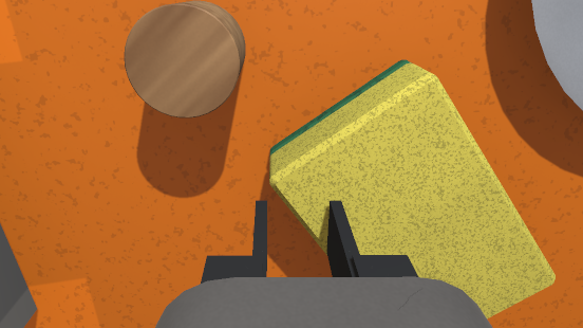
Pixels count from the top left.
**Question:** tell me up or down in the wrist image to point at the sponge located at (411, 188)
**Answer:** up

**Question:** teleop check: sideways distance from claw to the sponge located at (411, 188)? Answer in cm.
**Answer:** 3.7 cm right

**Question:** In the gripper frame, how far must I translate up or down so I'm aligned with the cylinder? Answer in cm.
**Answer:** 5.6 cm up

**Question:** Which is the closer one to the gripper tips, the point at (165, 155) or the point at (19, 119)?
**Answer:** the point at (165, 155)

**Question:** Tell me how far into the scene the cylinder sits, measured from the camera. Answer in cm.
**Answer:** about 11.2 cm

